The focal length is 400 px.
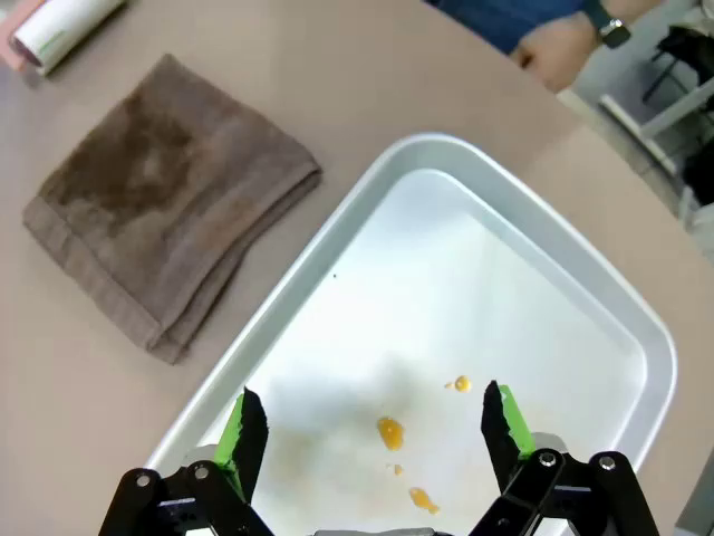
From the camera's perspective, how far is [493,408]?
0.390 feet

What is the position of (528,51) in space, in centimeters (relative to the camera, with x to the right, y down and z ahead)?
(19.9, -26.1, 39.6)

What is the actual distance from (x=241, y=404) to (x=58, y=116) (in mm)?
287

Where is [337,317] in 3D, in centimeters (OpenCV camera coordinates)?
(-1.2, 2.5, 24.4)

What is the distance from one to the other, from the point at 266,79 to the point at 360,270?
0.514 feet

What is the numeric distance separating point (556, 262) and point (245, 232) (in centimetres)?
21.3

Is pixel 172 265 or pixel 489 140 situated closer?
pixel 172 265

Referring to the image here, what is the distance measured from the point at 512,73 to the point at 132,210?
312 millimetres

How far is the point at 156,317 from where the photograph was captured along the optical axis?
0.705 feet

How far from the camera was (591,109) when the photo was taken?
1.367 m

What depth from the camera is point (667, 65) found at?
151.3 cm

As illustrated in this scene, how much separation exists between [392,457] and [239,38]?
321mm

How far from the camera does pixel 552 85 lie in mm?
412

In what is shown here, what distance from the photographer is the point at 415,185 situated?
0.869ft

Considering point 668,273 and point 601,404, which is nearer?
point 601,404

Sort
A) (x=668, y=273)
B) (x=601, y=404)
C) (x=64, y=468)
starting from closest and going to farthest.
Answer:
(x=64, y=468) < (x=601, y=404) < (x=668, y=273)

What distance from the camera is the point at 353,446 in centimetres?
23.3

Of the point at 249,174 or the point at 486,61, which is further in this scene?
the point at 486,61

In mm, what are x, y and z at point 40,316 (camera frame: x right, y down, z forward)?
(-219, 28, 219)

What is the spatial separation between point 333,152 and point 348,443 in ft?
0.615

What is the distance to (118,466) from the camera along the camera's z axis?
21.1cm

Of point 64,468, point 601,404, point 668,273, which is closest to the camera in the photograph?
point 64,468

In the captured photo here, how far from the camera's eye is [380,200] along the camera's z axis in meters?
0.257
